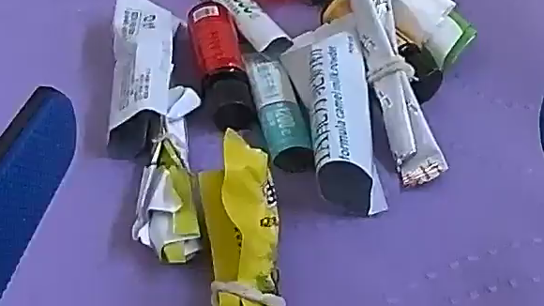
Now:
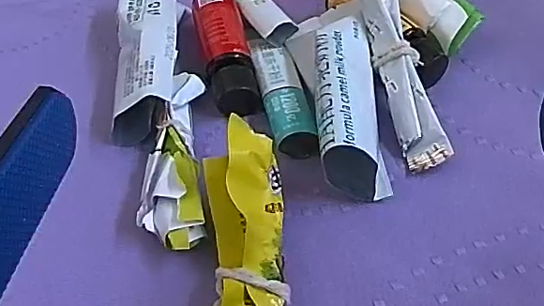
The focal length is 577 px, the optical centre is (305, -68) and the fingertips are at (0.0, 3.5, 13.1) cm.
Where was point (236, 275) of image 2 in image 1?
[231, 289]
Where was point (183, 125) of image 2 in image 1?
[178, 139]
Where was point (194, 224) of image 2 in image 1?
[190, 238]
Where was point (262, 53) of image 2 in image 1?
[257, 68]
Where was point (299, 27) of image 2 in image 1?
[294, 42]
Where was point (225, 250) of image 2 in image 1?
[221, 263]
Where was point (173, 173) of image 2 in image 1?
[169, 186]
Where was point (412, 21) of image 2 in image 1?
[406, 36]
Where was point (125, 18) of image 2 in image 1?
[120, 31]
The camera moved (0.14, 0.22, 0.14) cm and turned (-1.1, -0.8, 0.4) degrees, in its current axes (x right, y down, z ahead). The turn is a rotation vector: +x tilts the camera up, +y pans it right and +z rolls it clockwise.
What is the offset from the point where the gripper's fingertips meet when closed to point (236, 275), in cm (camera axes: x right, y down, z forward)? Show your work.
In image 1: (231, 289)
Lens distortion: too large to triangulate
Estimated depth ~ 16.1 cm
Right of the camera ~ -2.2 cm
Down from the camera ~ 11.0 cm
From the fingertips = (right, down, depth) - fingertips = (-2.2, 11.0, 16.1) - (0.0, 3.5, 13.1) = (-2.2, 7.5, 3.0) cm
Would closing now pinch that exact spot? no
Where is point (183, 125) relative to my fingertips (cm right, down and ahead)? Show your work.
In image 1: (178, 139)
Lens distortion: too large to triangulate
Estimated depth ~ 22.8 cm
Right of the camera ~ -5.1 cm
Down from the camera ~ 8.1 cm
From the fingertips = (right, down, depth) - fingertips = (-5.1, 8.1, 22.8) - (0.0, 3.5, 13.1) = (-5.1, 4.6, 9.7) cm
Would closing now pinch that exact spot? no
